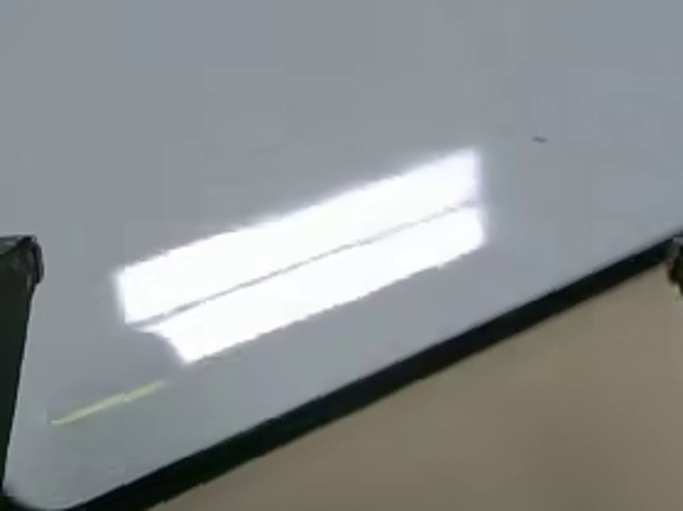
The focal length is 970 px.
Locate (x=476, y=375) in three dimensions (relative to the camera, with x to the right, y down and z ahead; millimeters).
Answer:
(27, 24, 199)

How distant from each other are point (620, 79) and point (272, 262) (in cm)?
10.5

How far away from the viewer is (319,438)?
0.184 meters

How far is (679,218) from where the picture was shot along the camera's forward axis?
0.229m

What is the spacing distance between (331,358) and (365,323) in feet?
0.033

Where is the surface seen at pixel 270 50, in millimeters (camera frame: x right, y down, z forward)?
(-15, -43, 198)

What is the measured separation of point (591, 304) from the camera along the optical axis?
21.8 cm

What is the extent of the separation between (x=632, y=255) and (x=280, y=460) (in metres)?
0.095

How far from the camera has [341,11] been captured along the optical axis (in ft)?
0.684

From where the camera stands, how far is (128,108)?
0.596ft

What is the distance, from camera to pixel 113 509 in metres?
0.166

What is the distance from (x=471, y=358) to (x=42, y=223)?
91 mm

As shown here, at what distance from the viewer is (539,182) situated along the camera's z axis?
8.49 inches

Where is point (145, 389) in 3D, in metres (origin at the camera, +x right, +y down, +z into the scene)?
(-0.035, 0.024, 0.170)

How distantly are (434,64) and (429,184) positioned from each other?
30 mm

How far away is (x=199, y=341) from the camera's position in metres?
0.176

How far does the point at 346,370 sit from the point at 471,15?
91mm

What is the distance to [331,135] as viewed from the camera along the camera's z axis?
19.8 centimetres

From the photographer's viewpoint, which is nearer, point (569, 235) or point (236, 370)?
point (236, 370)
